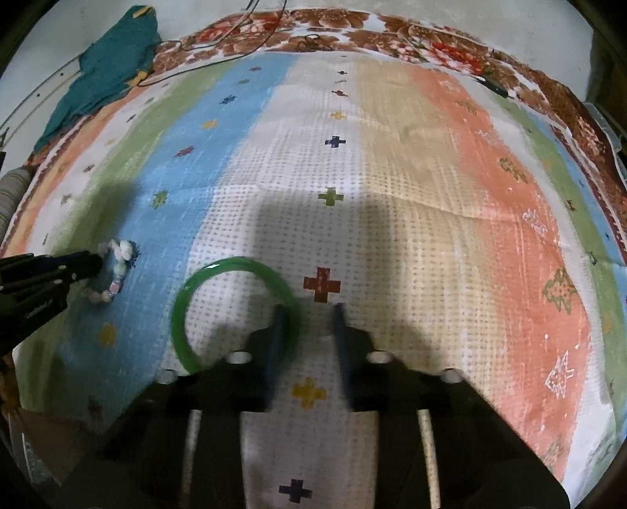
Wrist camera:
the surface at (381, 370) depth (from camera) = 73 mm
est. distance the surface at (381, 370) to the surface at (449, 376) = 25 mm
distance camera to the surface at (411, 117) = 212 mm
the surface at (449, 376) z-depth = 67 mm
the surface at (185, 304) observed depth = 122 mm
